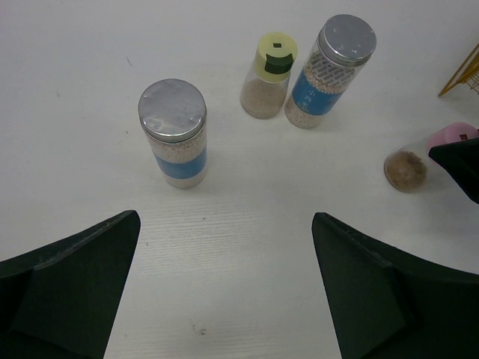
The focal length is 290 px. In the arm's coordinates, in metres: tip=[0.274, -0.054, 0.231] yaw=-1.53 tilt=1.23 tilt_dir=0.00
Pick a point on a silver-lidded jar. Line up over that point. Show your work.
Silver-lidded jar: at (345, 44)
Going straight down, the gripper lands at: (211, 258)
Offset right in the image ≈ 0.121 m
Offset up in the image ≈ 0.192 m
Image right, in the arm's axes = (cos(yaw), sin(yaw)) = (cos(-1.53), sin(-1.53)) = (0.041, -0.999)
Image up, in the arm's axes = (-sin(yaw), cos(yaw)) = (0.999, 0.041)
Move = offset right × image right + offset up × image up = 0.121 × (0.041, -0.999) + 0.192 × (0.999, 0.041) = (0.197, -0.113) m
Goal = tip + move = (0.274, -0.054) + (0.197, -0.113) = (0.471, -0.167) m
Length of the move = √(0.197² + (-0.113)²) = 0.227 m
Lined up already (within 0.02 m)? 0.227 ≥ 0.02, so no
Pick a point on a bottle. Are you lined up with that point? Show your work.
Bottle: at (265, 85)
Going straight down, the gripper lands at: (211, 258)
Offset right in the image ≈ 0.057 m
Offset up in the image ≈ 0.199 m
Image right, in the arm's axes = (cos(yaw), sin(yaw)) = (cos(-1.53), sin(-1.53)) = (0.041, -0.999)
Image up, in the arm's axes = (-sin(yaw), cos(yaw)) = (0.999, 0.041)
Move = offset right × image right + offset up × image up = 0.057 × (0.041, -0.999) + 0.199 × (0.999, 0.041) = (0.201, -0.049) m
Goal = tip + move = (0.274, -0.054) + (0.201, -0.049) = (0.475, -0.103) m
Length of the move = √(0.201² + (-0.049)²) = 0.207 m
Lined up (within 0.02 m)? 0.207 ≥ 0.02, so no
